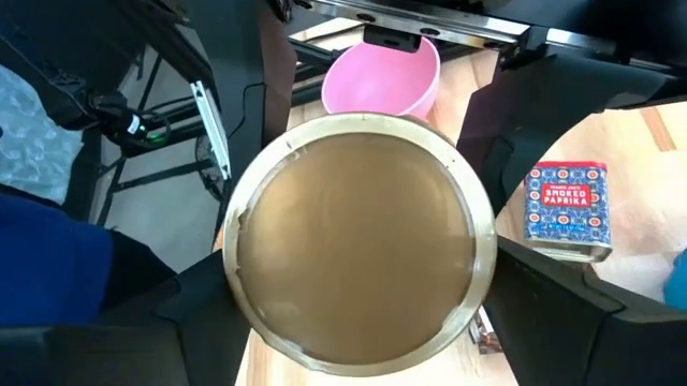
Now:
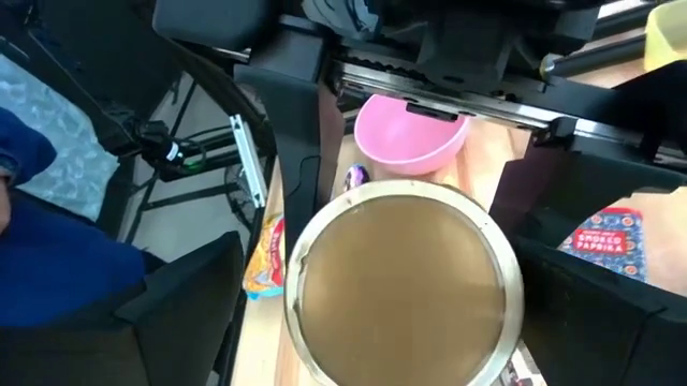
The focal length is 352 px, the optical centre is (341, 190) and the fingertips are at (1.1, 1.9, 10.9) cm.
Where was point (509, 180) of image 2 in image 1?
[476, 110]
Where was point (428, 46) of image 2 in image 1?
out of view
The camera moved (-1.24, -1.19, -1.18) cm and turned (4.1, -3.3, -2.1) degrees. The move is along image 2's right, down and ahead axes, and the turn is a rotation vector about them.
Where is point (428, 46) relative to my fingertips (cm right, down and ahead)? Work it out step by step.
Match in image 1: out of view, so can't triangulate
Estimated depth ≈ 9.8 cm
Right of the camera = (x - centre x) · depth / focal length = (428 - 341) · 9.8 / 352 = 2.4 cm
Down from the camera = (y - centre y) · depth / focal length = (46 - 190) · 9.8 / 352 = -4.0 cm
From the fingertips = (right, down, depth) - fingertips = (2.4, -4.0, 9.8) - (1.1, 1.9, 10.9) = (1.3, -5.9, -1.1) cm
Would the fingertips close on that exact spot? no
